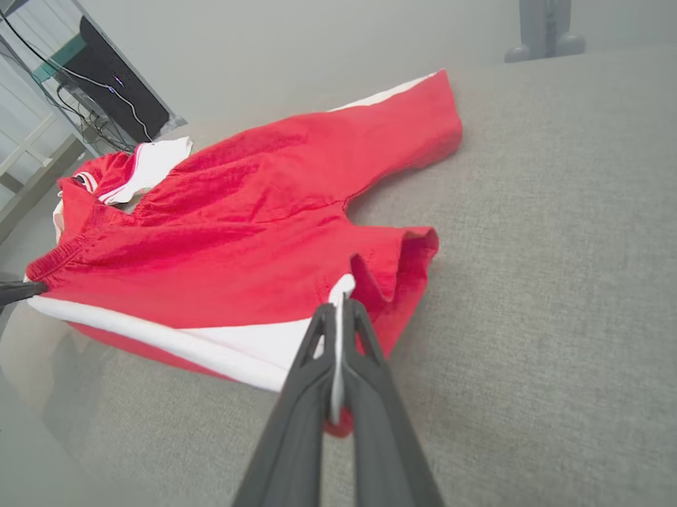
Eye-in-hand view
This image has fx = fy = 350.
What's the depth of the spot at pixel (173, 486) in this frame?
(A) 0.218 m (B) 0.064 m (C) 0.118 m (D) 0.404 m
(A) 0.218 m

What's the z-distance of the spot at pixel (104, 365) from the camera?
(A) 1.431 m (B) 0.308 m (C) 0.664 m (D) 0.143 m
(B) 0.308 m

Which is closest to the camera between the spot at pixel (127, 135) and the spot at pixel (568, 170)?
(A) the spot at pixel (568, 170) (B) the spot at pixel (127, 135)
(A) the spot at pixel (568, 170)

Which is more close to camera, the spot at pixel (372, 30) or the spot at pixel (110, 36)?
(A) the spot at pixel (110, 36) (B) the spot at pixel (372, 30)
(B) the spot at pixel (372, 30)

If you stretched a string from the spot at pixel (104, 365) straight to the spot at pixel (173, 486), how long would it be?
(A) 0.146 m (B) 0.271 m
(A) 0.146 m

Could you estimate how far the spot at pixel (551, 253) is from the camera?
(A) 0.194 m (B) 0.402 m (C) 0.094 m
(A) 0.194 m

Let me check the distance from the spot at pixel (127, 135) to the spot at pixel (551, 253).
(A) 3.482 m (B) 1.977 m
(B) 1.977 m

